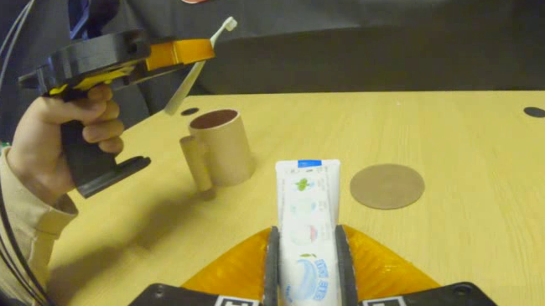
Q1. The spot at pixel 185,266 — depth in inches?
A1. It's roughly 9.9in from the lens.

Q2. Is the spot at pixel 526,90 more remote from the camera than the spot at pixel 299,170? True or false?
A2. true

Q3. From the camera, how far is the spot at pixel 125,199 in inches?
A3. Estimated at 15.8in.

